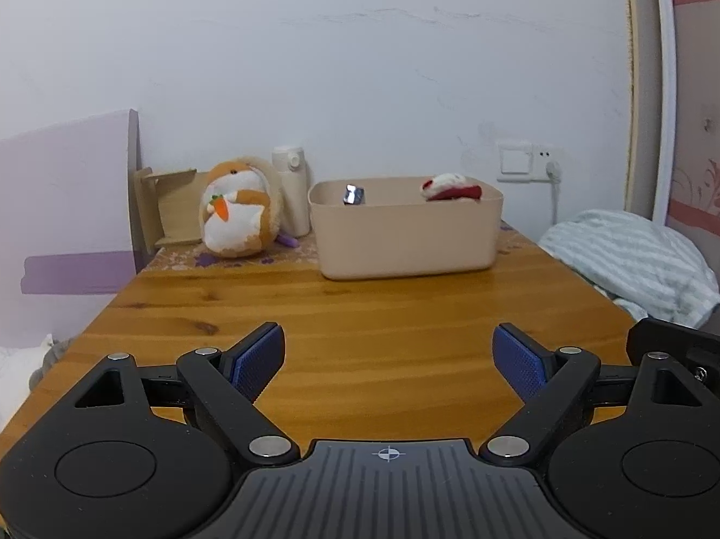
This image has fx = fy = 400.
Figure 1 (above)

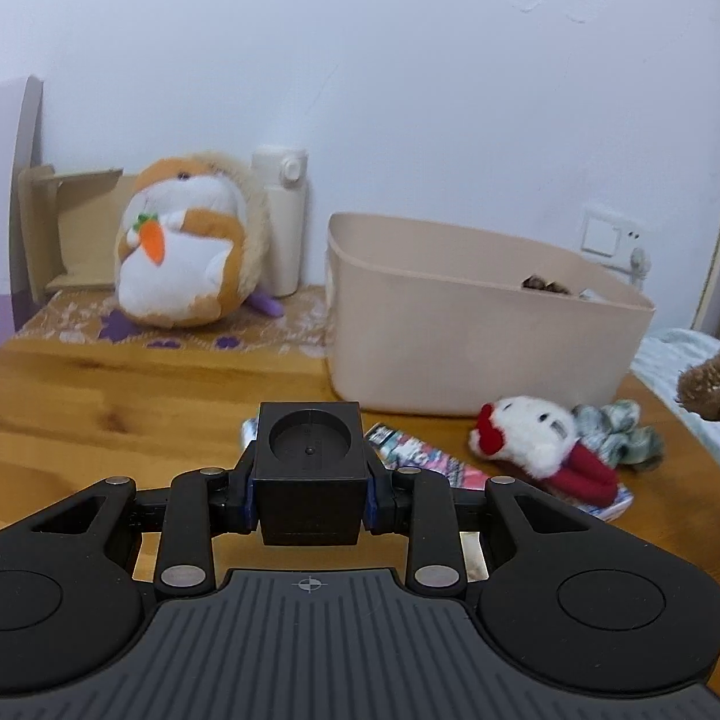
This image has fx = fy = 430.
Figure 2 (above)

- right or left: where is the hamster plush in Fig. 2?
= right
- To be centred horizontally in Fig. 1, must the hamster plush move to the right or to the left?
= right
